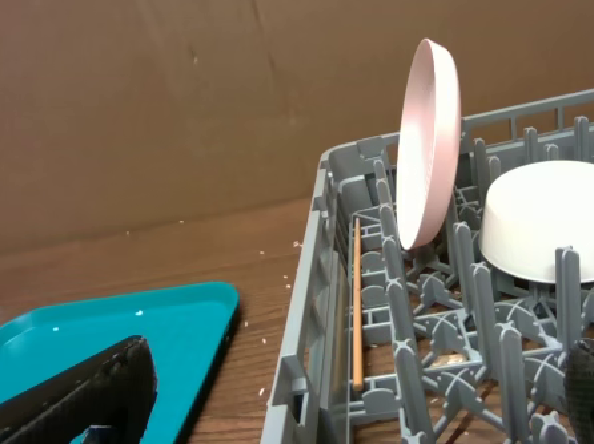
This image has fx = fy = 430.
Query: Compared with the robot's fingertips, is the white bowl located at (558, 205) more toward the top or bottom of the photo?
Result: top
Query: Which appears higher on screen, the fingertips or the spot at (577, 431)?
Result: the fingertips
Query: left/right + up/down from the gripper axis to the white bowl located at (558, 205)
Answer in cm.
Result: right by 13.5 cm; down by 5.1 cm
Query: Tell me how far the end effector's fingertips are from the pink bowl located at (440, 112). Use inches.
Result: ~9.2 in
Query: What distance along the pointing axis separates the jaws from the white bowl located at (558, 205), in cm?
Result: ~19.5 cm
